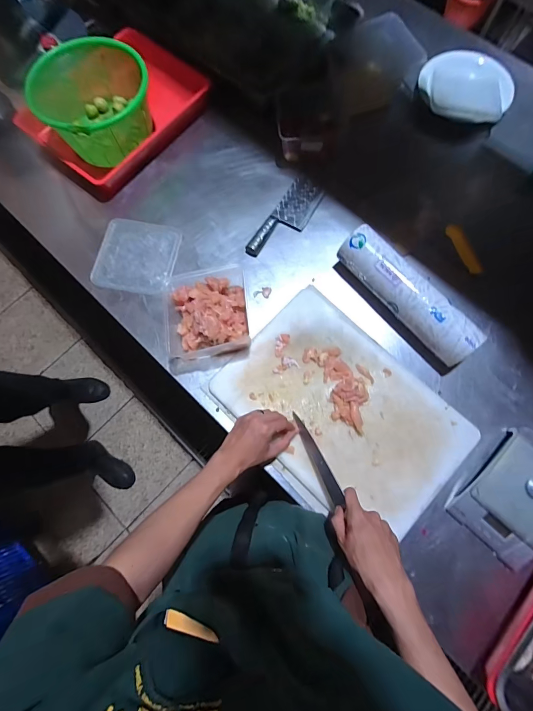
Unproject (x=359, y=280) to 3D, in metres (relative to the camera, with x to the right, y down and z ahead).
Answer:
(0.191, -0.156, 0.671)

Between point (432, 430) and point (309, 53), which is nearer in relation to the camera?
point (432, 430)

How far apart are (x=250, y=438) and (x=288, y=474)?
13.3 centimetres

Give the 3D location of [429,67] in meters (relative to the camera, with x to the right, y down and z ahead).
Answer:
(0.401, -0.710, 0.801)

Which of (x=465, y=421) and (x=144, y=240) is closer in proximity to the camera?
(x=465, y=421)

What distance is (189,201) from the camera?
77.0cm

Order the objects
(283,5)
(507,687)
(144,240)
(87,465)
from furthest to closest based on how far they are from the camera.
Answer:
(87,465)
(283,5)
(144,240)
(507,687)

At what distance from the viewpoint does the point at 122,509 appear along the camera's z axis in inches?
54.84

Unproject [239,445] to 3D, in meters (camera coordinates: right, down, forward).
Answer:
(-0.044, 0.147, 0.532)

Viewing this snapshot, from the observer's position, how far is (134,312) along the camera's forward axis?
706 mm

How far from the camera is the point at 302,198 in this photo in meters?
0.751

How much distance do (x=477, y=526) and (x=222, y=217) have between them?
79.9 centimetres

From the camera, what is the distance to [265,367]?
2.152 ft

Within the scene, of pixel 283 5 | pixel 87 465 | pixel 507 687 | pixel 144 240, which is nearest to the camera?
pixel 507 687

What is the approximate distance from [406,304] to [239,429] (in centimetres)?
38.6

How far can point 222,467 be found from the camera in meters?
0.517

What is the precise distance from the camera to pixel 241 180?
77.8 cm

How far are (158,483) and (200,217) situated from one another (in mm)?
1140

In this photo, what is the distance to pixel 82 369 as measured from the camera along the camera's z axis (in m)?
1.563

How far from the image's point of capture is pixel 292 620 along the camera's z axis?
0.300m

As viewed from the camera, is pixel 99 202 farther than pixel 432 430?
Yes

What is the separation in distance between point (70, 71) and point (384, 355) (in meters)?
0.965

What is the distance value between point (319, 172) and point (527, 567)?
877 mm
